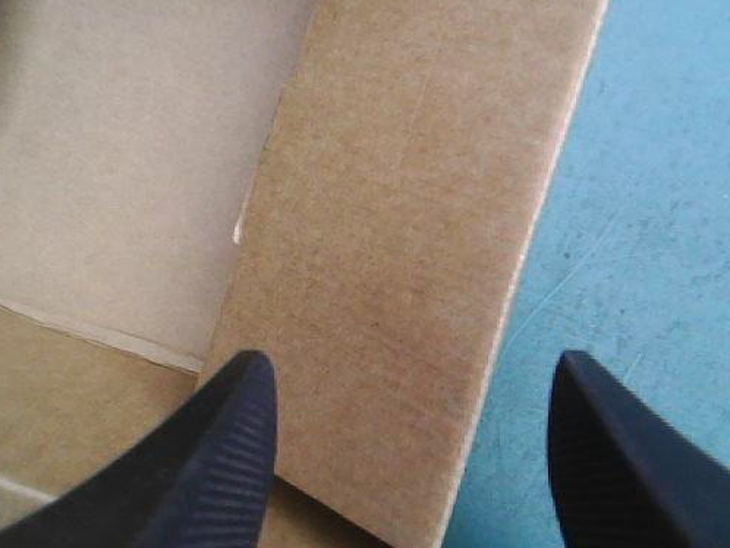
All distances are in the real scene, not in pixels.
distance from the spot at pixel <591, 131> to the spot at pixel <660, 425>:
214 millimeters.
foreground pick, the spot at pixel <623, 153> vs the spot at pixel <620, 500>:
The spot at pixel <620, 500>.
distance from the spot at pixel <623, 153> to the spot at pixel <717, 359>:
90 millimeters.
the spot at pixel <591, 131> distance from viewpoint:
287 millimeters.
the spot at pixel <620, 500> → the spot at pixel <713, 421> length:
230 millimeters.
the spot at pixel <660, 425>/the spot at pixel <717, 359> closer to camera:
The spot at pixel <660, 425>.
